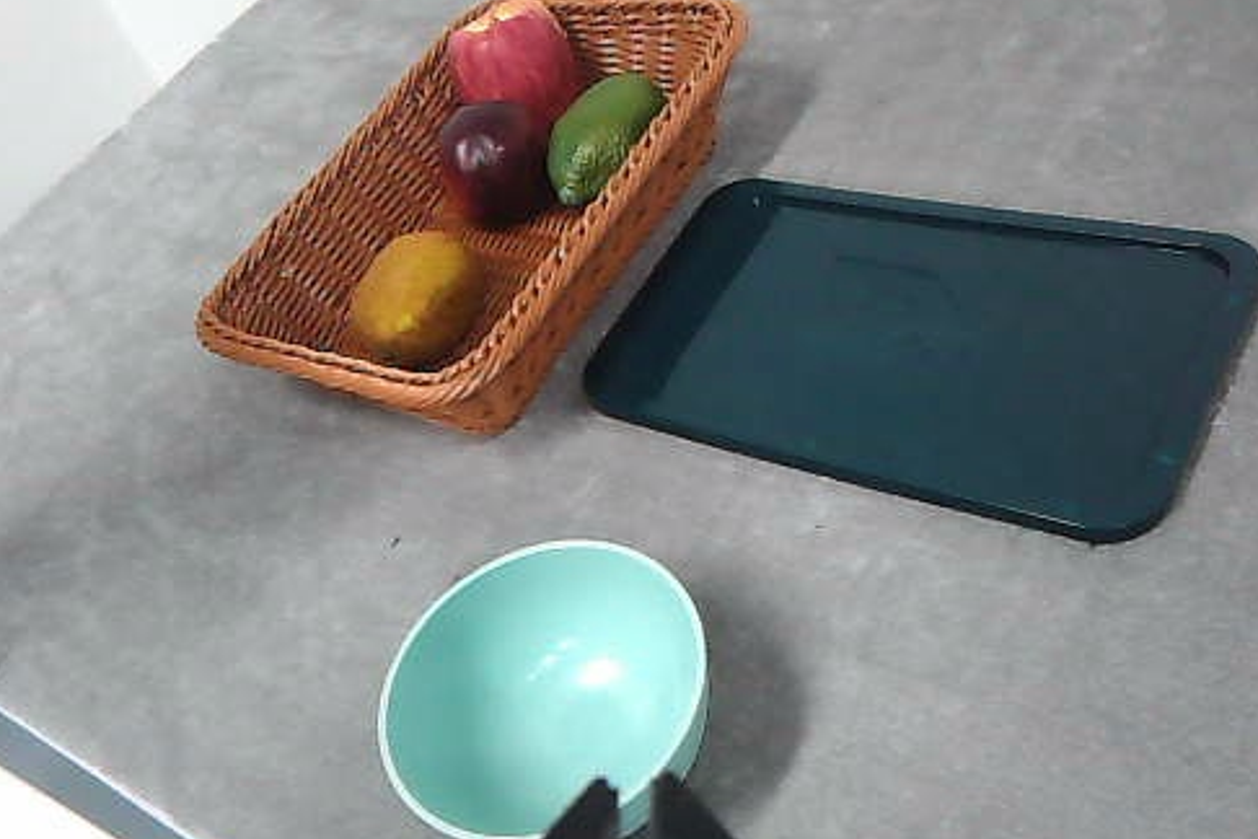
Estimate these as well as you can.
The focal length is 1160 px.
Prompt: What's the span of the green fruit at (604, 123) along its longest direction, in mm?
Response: 71 mm

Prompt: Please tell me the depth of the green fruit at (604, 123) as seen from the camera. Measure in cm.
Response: 58.5 cm

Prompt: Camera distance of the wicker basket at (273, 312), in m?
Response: 0.611 m

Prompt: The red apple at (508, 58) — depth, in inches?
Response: 24.7 in

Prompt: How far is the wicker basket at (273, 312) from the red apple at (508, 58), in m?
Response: 0.185 m

